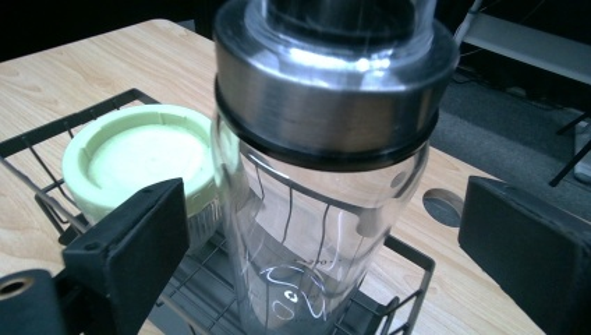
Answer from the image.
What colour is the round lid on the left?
Pale green

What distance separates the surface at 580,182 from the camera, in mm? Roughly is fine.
1270

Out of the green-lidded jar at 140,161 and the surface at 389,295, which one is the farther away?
surface at 389,295

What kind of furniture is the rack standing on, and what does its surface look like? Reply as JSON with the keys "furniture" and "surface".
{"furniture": "table", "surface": "light wood grain"}

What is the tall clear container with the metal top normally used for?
Holding drinks or other liquids

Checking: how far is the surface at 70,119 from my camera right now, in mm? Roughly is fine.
189

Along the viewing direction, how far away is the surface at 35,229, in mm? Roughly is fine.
243

